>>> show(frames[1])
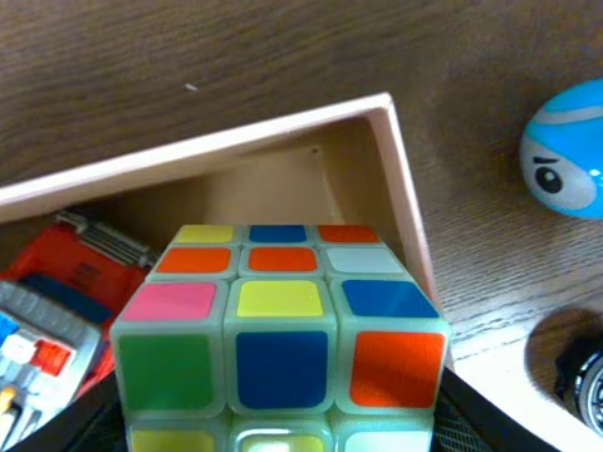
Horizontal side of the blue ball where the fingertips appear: left
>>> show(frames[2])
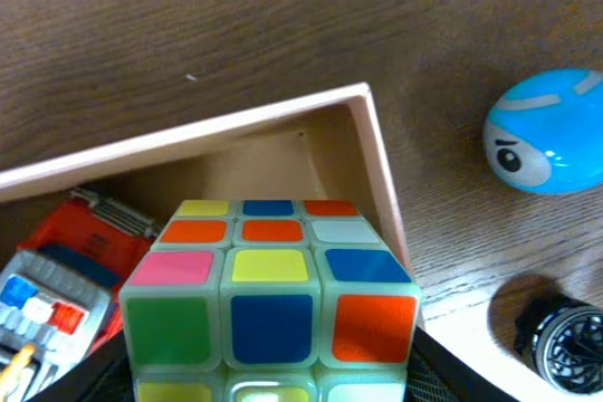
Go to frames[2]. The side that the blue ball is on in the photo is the right.
